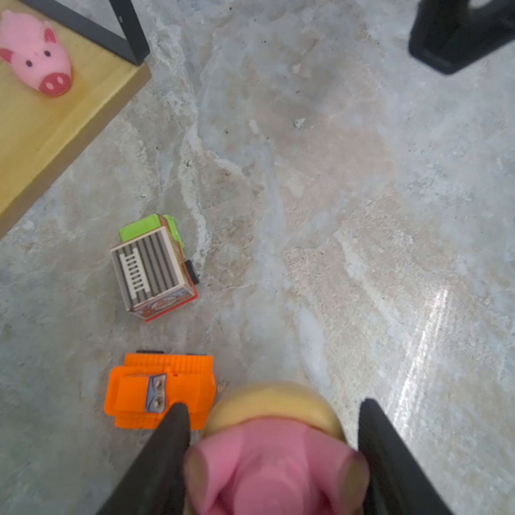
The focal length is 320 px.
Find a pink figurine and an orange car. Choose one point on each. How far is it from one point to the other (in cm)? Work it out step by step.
Pink figurine: at (276, 463), depth ≈ 7.6 cm
Orange car: at (161, 388), depth ≈ 13.4 cm
Difference across the image ≈ 4.8 cm
Depth difference = 13.4 − 7.6 = 5.8 cm
Distance = √(difference across the image² + depth difference²) = √(4.8² + 5.8²) = 7.5 cm
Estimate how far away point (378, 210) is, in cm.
19.1
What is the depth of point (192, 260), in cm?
18.0
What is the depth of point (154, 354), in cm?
14.9
